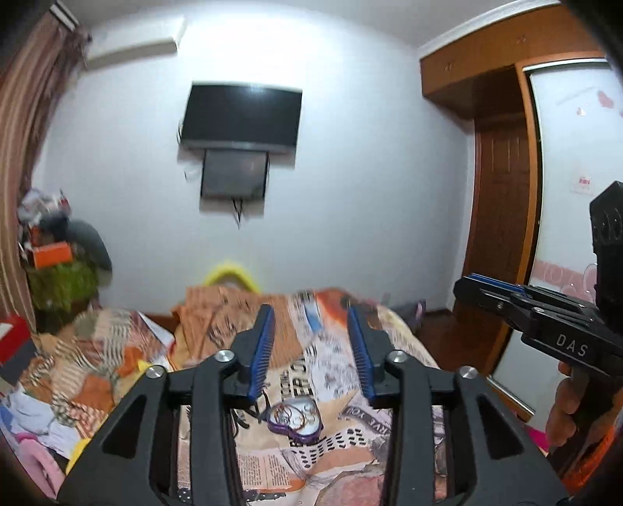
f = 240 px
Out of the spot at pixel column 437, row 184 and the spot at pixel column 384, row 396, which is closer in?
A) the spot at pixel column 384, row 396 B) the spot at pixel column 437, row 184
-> A
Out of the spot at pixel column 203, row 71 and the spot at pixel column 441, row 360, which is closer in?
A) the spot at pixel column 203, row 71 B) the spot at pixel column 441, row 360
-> A
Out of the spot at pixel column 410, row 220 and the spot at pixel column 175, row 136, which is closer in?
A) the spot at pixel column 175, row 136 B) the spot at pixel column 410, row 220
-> A
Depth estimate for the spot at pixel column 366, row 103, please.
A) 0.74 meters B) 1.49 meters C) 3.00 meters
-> B
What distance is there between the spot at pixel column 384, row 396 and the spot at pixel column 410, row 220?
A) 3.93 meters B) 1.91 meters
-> B
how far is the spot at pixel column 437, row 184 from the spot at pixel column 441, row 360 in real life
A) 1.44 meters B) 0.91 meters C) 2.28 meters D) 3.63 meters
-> A
